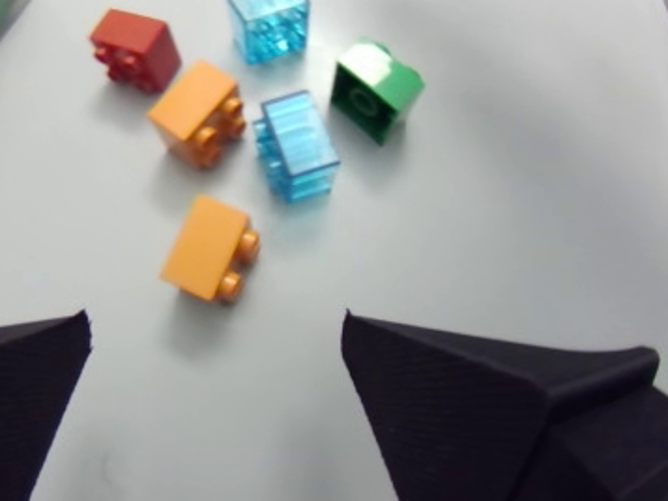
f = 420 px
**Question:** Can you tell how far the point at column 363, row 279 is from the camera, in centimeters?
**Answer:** Around 16.9 cm.

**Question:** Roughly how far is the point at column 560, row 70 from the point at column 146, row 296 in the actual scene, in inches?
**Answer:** Around 9.7 in.

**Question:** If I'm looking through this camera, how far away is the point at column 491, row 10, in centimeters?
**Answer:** Around 20.7 cm.

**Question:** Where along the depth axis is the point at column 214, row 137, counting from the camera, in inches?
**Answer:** Around 5.8 in.

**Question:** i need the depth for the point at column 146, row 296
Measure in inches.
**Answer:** Around 6.1 in.

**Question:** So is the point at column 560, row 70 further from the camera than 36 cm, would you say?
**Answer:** Nope.

